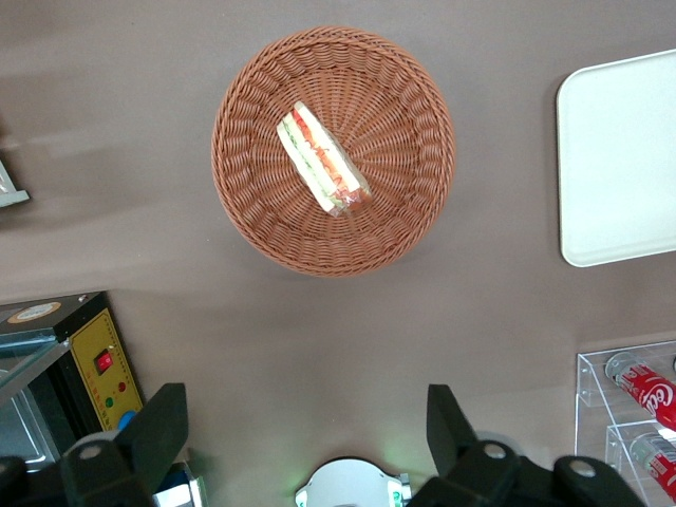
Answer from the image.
<question>What lateral correction lines the TCP up with the basket at pixel (407, 216)? Reply in plain English.</question>
<answer>To be in line with the basket at pixel (407, 216), the fingertips should slide 10.1 centimeters right.</answer>
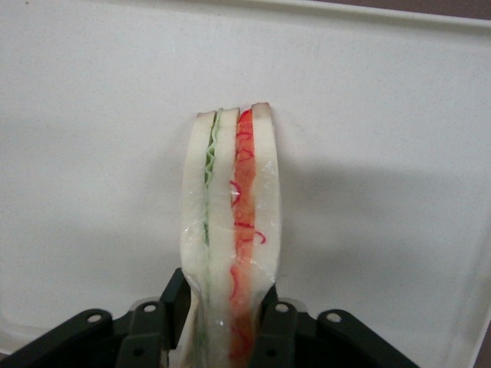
<question>What lateral correction lines the TCP up with the sandwich at pixel (230, 230)? Reply in plain English.</question>
<answer>To be in line with the sandwich at pixel (230, 230), the fingertips should slide 0.4 centimeters right.</answer>
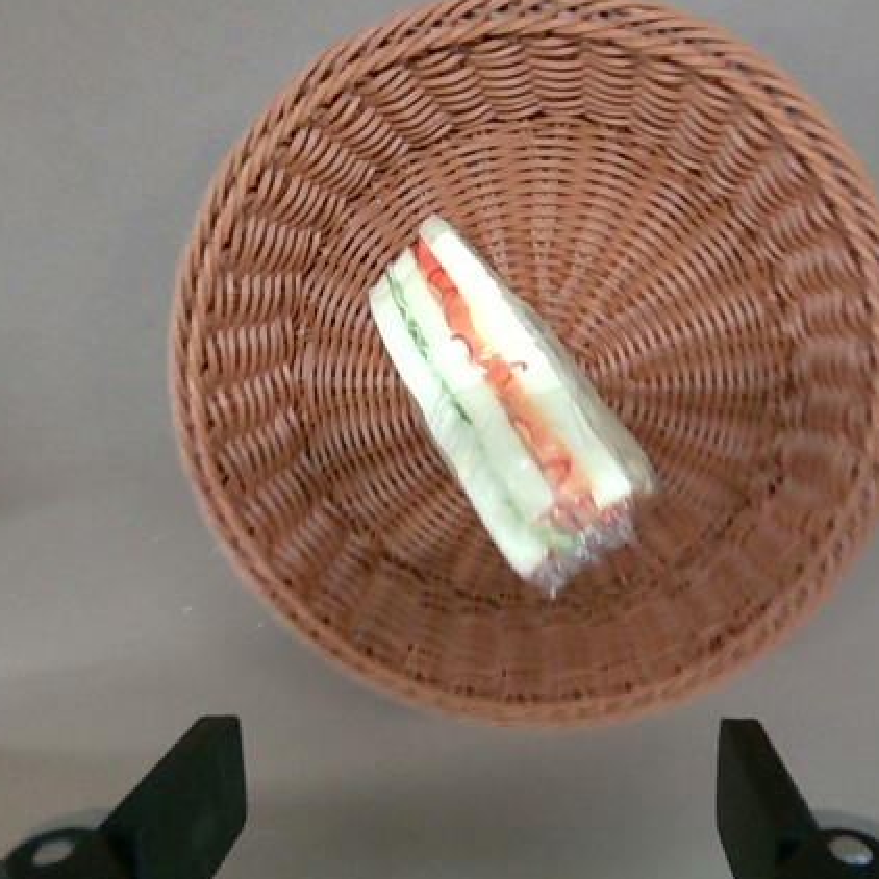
<question>What lateral correction lines the TCP up with the basket at pixel (750, 234)? Reply in plain English.</question>
<answer>To be in line with the basket at pixel (750, 234), the fingertips should slide 10.0 centimeters right.</answer>
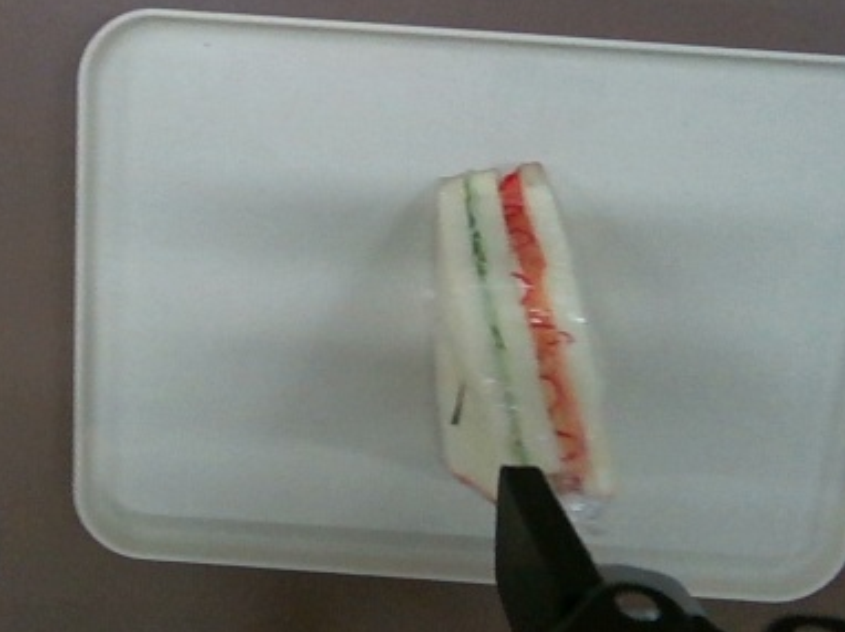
<question>What lateral correction lines the TCP up with the sandwich at pixel (520, 334)? Reply in plain English.</question>
<answer>To be in line with the sandwich at pixel (520, 334), the fingertips should slide 9.4 centimeters right.</answer>
